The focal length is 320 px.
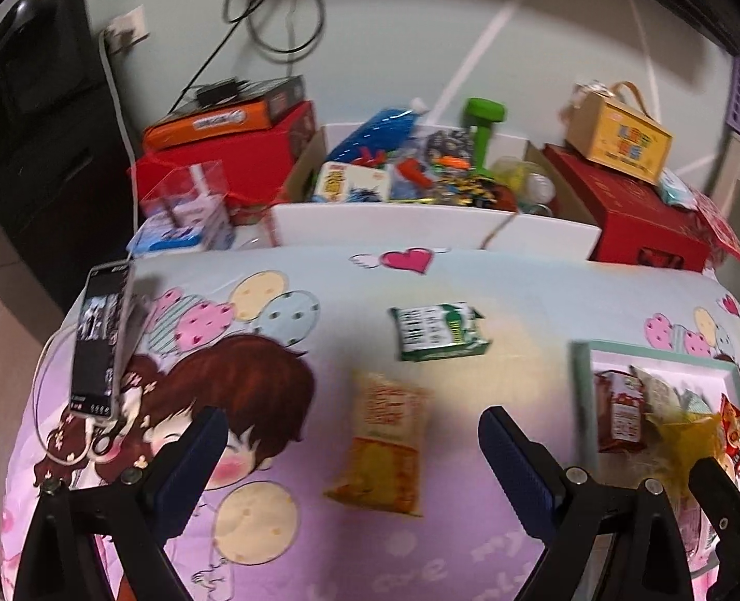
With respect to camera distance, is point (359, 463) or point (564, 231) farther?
point (564, 231)

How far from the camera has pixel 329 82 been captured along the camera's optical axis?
49.3 centimetres

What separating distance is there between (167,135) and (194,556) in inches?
21.95

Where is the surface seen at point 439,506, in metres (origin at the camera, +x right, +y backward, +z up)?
(0.049, -0.179, -0.138)

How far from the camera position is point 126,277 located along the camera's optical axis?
25.2cm

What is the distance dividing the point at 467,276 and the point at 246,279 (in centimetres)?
23.2

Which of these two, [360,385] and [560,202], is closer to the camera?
[360,385]

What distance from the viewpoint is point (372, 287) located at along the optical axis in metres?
0.309

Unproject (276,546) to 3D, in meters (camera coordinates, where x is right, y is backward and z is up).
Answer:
(-0.060, -0.158, -0.163)

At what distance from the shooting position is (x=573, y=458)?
191 mm

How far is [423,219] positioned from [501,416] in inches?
11.00

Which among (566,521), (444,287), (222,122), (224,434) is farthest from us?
(222,122)

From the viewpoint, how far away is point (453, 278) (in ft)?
1.043

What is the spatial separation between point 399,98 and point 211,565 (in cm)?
69.4

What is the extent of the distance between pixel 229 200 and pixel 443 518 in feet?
1.631

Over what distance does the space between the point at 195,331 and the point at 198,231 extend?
0.179 m

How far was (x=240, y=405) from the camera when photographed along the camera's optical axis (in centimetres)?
22.7

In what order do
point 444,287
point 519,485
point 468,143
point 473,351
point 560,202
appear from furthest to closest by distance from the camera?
point 468,143, point 560,202, point 444,287, point 473,351, point 519,485

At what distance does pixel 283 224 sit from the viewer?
0.365m

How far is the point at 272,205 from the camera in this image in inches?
13.96

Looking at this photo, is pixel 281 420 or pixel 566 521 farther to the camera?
pixel 281 420

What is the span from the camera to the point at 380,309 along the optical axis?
0.291m

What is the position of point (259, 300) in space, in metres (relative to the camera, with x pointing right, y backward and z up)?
(-0.108, -0.300, 0.001)
